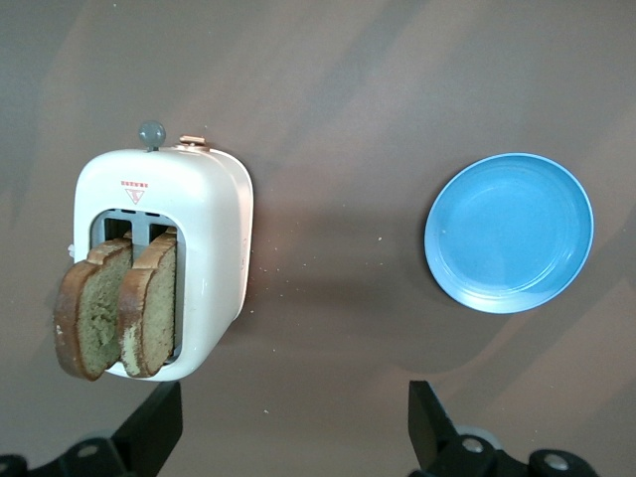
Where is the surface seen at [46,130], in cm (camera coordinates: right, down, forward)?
(-35.1, -14.3, 48.6)

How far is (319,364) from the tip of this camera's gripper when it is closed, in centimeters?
39.7

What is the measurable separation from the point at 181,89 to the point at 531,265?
49.0cm

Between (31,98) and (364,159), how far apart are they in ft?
1.387

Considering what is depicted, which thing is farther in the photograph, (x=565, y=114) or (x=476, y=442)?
(x=565, y=114)

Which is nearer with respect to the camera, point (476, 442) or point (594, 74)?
point (476, 442)

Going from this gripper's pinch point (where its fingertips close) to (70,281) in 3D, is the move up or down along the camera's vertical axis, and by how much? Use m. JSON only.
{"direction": "up", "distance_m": 0.033}

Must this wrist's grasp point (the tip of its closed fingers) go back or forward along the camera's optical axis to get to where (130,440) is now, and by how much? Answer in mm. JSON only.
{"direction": "back", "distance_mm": 51}

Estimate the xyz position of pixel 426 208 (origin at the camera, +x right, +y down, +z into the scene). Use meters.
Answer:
(0.133, -0.044, 0.486)

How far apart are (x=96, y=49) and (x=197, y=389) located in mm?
470

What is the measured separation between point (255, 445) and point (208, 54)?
55.1cm

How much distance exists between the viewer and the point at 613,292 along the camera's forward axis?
0.500 metres

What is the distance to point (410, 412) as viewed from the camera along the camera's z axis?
0.159 metres

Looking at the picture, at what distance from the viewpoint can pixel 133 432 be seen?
114mm

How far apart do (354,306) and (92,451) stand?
0.434 meters

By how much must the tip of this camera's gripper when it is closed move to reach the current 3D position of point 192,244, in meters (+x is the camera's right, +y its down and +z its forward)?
(-0.105, -0.060, 0.178)

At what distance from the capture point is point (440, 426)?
115mm

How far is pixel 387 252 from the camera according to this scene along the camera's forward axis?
0.502 m

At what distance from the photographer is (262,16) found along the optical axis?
44.2 cm

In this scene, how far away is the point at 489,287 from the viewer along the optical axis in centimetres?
49.9

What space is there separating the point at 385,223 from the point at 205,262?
0.239m

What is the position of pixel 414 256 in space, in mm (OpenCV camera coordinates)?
(121, 18, 502)

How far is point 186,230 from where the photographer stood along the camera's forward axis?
339 millimetres

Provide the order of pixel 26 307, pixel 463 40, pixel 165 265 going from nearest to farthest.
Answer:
pixel 165 265 → pixel 463 40 → pixel 26 307

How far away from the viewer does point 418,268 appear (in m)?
0.505

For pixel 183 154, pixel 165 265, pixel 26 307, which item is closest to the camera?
pixel 165 265
